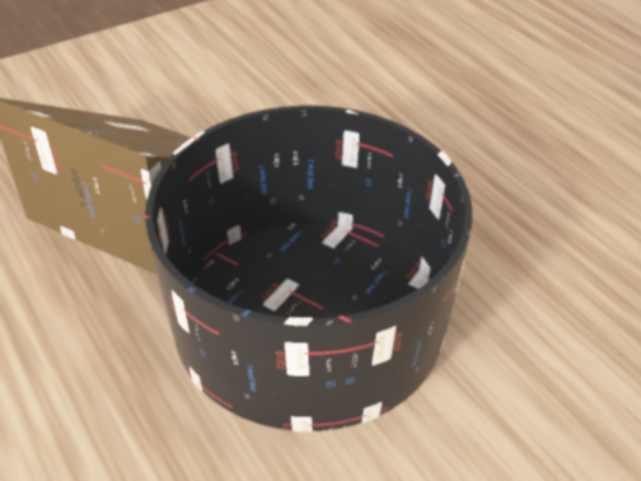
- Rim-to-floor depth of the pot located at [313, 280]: 0.074m
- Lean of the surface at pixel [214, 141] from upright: 1°
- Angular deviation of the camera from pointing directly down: 46°
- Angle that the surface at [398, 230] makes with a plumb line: 3°
